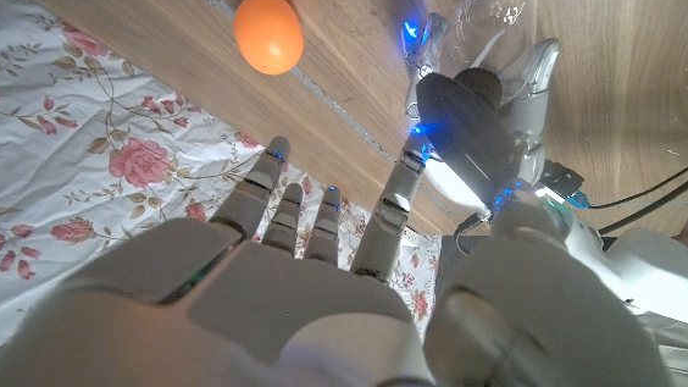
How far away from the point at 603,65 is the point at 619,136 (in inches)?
5.85

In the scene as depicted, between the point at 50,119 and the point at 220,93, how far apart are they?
0.746ft

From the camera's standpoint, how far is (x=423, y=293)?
1.024m

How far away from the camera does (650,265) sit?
9.68 inches

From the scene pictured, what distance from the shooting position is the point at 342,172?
675 mm

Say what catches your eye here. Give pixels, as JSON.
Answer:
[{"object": "bottle", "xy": [498, 11]}]

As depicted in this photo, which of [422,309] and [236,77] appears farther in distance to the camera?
[422,309]

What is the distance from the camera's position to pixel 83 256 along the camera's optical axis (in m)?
0.414

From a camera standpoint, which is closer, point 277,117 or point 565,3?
point 565,3

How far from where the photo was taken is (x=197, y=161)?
541 mm

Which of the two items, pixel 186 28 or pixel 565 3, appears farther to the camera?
pixel 186 28

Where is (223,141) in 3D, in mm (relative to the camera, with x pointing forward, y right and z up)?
(579, -249, 101)

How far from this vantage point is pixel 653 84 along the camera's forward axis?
0.301 meters

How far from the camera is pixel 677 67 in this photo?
0.279m

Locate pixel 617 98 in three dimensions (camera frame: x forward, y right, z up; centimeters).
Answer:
(32.6, 33.7, 10.8)

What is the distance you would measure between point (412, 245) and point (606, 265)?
2.455 ft

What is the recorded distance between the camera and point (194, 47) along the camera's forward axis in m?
0.405

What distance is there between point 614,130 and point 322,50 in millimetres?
417
